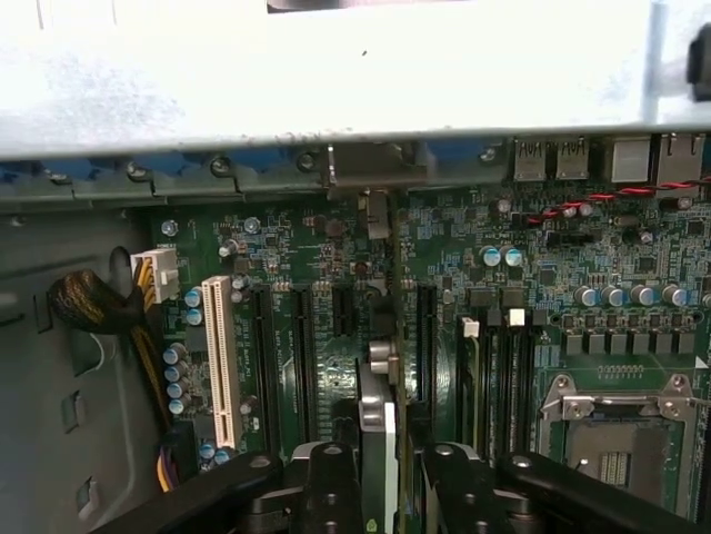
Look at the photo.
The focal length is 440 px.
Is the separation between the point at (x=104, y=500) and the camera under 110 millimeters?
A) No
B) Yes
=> A
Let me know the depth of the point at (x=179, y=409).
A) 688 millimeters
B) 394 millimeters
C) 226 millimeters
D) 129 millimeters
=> C
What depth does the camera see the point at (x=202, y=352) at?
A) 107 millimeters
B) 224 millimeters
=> B
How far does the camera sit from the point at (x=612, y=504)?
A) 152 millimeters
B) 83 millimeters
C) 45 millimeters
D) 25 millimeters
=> B
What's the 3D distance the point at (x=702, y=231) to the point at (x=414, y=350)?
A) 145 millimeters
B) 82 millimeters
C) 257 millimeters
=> A
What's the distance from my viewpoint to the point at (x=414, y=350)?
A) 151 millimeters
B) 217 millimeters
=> B
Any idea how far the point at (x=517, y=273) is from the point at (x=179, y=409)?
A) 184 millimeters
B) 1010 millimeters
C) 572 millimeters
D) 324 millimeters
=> A
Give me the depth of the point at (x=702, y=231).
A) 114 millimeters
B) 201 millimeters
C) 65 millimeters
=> B
